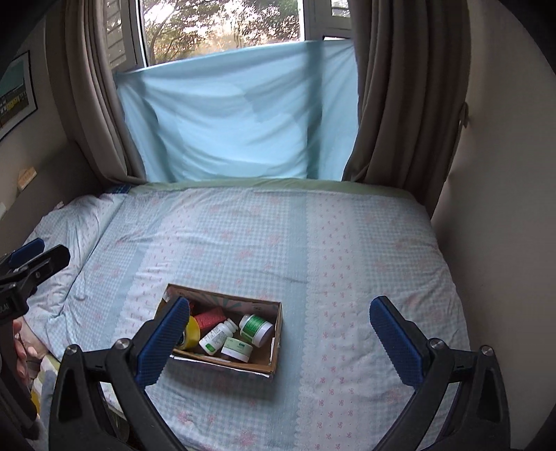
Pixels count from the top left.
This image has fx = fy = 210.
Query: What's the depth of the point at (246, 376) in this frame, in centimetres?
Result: 43.7 centimetres
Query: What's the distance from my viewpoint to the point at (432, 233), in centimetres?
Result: 69.3 centimetres
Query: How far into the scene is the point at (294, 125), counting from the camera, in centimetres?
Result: 94.6 centimetres
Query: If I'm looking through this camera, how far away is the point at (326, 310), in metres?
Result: 0.547 metres
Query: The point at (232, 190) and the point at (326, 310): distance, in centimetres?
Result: 62.4 centimetres
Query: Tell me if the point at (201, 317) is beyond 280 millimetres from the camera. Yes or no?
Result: yes
